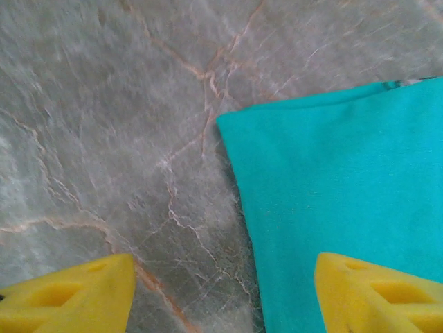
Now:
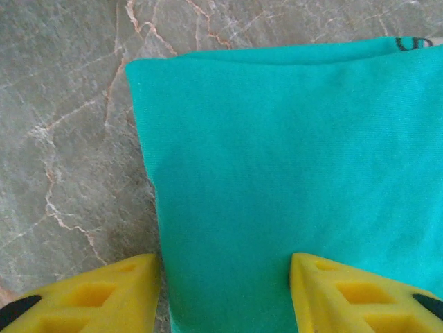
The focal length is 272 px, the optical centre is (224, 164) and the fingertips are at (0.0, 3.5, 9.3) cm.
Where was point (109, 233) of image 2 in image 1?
[209, 229]
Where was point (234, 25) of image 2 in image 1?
[276, 85]
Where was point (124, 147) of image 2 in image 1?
[214, 169]
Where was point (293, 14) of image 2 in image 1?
[311, 75]
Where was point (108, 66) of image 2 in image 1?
[201, 119]
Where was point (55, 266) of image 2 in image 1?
[175, 254]
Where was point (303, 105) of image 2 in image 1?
[330, 131]
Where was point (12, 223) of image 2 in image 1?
[148, 224]
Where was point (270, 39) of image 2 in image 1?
[299, 92]
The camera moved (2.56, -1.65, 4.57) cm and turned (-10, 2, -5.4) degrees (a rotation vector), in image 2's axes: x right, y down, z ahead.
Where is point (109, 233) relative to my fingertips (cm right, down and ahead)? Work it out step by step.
In image 1: (209, 229)
Lens distortion: small
Corrected for the turn = (209, 229) rotated by (10, -2, 5.4) degrees = (196, 178)
Parallax in x = 196 − 109 = 87 px
Pixels from centre = 196 − 224 = -28 px
Depth = (focal length × move right − pixels from centre × move ahead) ÷ parallax = (272 × 2.56 − (-28) × 4.57) ÷ 87 = (696.32 − (-127.96)) ÷ 87 = 824.28 ÷ 87 = 9.5 cm
Right of the camera = (x − centre x) × depth ÷ focal length = (109 − 224) × 9.5 ÷ 272 = -4.0 cm
Down from the camera = (y − centre y) × depth ÷ focal length = (233 − 164) × 9.5 ÷ 272 = 2.4 cm
From the fingertips = (right, down, depth) − fingertips = (-4.0, 2.4, 9.5) − (0.0, 3.5, 9.3) = (-4.0, -1.1, 0.2) cm
Between the fingers? maybe
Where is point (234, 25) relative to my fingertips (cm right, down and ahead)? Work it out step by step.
In image 1: (276, 85)
Lens distortion: small
Corrected for the turn = (276, 85) rotated by (10, -2, 5.4) degrees = (279, 36)
Parallax in x = 279 − 234 = 45 px
Pixels from centre = 279 − 224 = 55 px
Depth = (focal length × move right − pixels from centre × move ahead) ÷ parallax = (272 × 2.56 − 55 × 4.57) ÷ 45 = (696.32 − 251.35) ÷ 45 = 444.97 ÷ 45 = 9.9 cm
Right of the camera = (x − centre x) × depth ÷ focal length = (234 − 224) × 9.9 ÷ 272 = 0.4 cm
Down from the camera = (y − centre y) × depth ÷ focal length = (25 − 164) × 9.9 ÷ 272 = -5.1 cm
From the fingertips = (right, down, depth) − fingertips = (0.4, -5.1, 9.9) − (0.0, 3.5, 9.3) = (0.4, -8.6, 0.6) cm
Between the fingers? no
